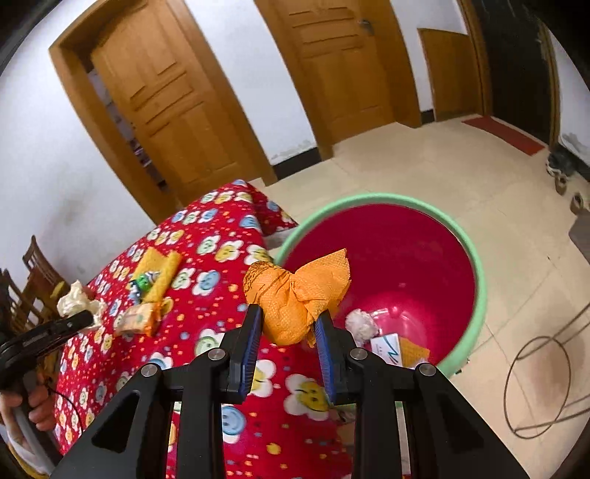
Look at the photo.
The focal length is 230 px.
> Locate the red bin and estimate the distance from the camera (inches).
(x=476, y=258), 6.2 in
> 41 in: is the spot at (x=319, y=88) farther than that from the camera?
yes
